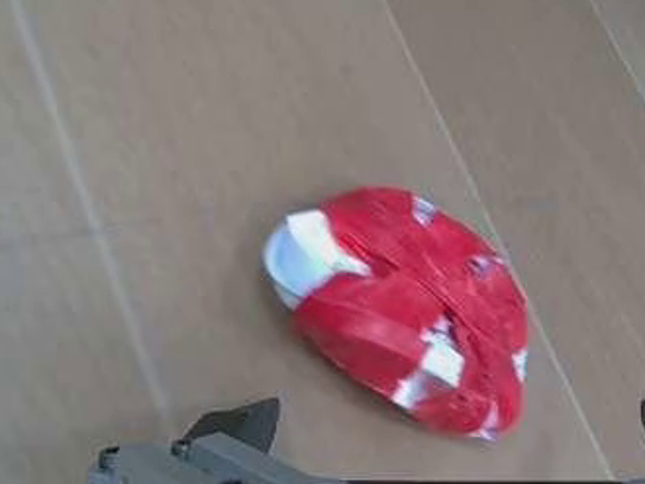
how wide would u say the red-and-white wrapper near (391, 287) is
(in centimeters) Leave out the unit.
6.0
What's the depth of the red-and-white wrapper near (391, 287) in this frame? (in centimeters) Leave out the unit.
22.5
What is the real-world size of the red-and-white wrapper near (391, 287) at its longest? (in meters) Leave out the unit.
0.091
